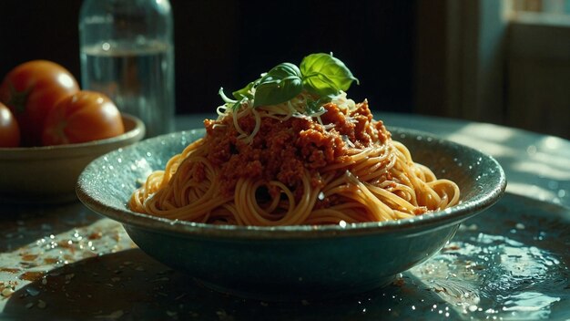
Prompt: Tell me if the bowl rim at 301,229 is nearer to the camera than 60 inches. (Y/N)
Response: Y

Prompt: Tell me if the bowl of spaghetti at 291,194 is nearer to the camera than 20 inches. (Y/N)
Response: N

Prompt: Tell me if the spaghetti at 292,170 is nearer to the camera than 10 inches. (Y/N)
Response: N

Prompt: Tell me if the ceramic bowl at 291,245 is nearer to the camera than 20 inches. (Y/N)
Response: N

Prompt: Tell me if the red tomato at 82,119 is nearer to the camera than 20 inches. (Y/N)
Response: N

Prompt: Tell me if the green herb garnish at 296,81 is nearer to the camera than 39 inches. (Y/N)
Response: Y

